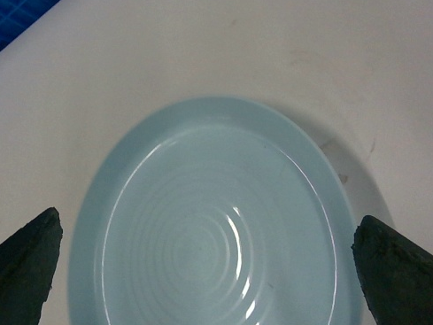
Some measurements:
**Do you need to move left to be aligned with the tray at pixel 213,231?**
no

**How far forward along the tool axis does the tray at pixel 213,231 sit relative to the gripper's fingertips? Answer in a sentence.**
The remaining forward travel before the fingers are even with the tray at pixel 213,231 is 7.3 cm.

